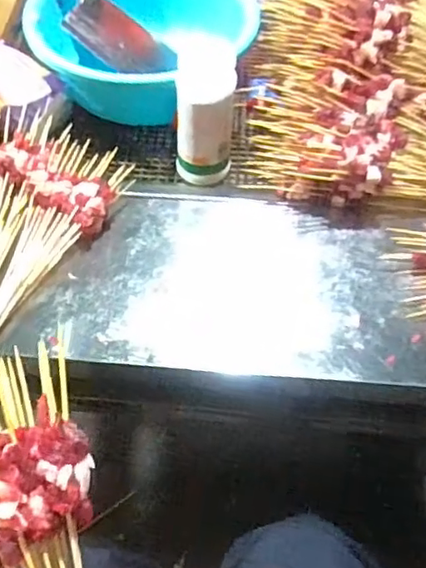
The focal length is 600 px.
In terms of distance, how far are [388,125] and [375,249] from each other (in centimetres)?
13.5

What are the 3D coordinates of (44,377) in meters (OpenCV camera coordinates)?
(-0.165, 0.091, 0.576)

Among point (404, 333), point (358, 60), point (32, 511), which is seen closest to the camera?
point (32, 511)

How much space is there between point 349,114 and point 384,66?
0.073 m

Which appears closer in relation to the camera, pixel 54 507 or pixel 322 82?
pixel 54 507

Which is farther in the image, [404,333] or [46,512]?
[404,333]

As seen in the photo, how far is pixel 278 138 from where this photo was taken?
73.9 centimetres

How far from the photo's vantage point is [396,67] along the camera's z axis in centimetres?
71.8

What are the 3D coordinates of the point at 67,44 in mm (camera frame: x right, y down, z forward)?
(-208, -341, 868)

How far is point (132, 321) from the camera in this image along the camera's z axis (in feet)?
2.003

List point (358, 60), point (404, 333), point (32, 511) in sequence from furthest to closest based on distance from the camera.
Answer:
point (358, 60)
point (404, 333)
point (32, 511)

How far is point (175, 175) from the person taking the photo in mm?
765

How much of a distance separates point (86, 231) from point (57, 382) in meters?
0.171

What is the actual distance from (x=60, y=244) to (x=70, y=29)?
1.065 feet

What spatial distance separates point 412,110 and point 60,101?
0.429 meters

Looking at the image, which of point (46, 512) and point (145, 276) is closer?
point (46, 512)

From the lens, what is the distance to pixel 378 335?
0.614 metres

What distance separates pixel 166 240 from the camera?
2.236ft

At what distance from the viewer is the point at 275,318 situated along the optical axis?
627 mm

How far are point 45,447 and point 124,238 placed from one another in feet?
1.315

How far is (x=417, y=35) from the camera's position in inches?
29.01

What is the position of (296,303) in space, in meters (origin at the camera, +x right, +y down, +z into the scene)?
(0.088, 0.021, 0.640)

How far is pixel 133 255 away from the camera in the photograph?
26.15 inches
